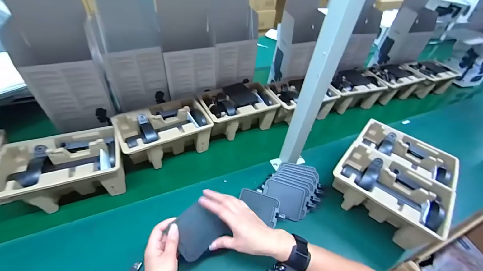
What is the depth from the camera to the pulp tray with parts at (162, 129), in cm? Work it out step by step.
Edge pixels: (120, 146), (213, 123)
Actual size parallel to the image plane: about 26.4 cm
Size in the image = sqrt((213 - 120)^2 + (146 - 123)^2) = 96 px
Focal length: about 220 px
Depth = focal length * actual size / size in the image = 220 * 26.4 / 96 = 60.5 cm
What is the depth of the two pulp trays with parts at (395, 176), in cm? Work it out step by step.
Edge pixels: (333, 169), (451, 222)
Actual size parallel to the image plane: about 32.7 cm
Size in the image = sqrt((451 - 333)^2 + (222 - 169)^2) = 129 px
Depth = focal length * actual size / size in the image = 220 * 32.7 / 129 = 55.8 cm
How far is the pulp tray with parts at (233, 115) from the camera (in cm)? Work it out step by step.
Edge pixels: (211, 120), (276, 99)
Actual size parallel to the image plane: about 21.8 cm
Size in the image = sqrt((276 - 211)^2 + (120 - 99)^2) = 68 px
Depth = focal length * actual size / size in the image = 220 * 21.8 / 68 = 70.5 cm
